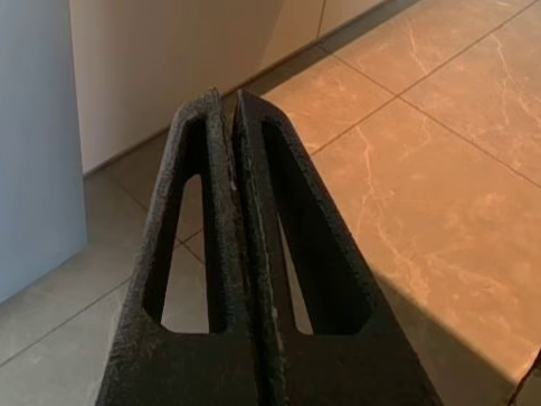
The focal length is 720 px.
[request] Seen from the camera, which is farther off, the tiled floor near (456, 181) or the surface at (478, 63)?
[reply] the surface at (478, 63)
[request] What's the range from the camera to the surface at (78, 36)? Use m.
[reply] 0.97 m
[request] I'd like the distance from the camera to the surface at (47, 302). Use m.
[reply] 1.12 m
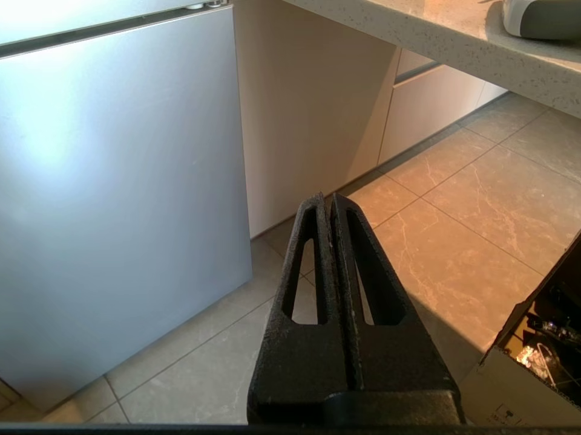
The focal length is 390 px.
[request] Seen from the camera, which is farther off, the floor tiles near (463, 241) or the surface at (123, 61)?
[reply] the floor tiles near (463, 241)
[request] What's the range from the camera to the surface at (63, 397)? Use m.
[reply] 0.95 m
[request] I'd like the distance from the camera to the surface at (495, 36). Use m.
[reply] 0.43 m
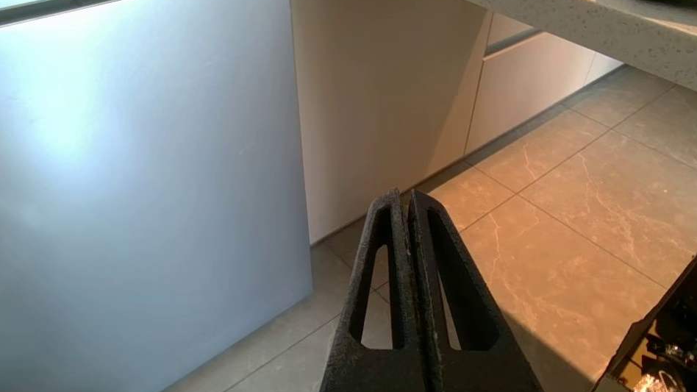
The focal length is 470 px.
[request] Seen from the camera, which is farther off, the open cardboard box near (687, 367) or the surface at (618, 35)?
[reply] the open cardboard box near (687, 367)
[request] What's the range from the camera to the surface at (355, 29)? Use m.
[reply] 0.93 m
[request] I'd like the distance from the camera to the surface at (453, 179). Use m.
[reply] 1.52 m
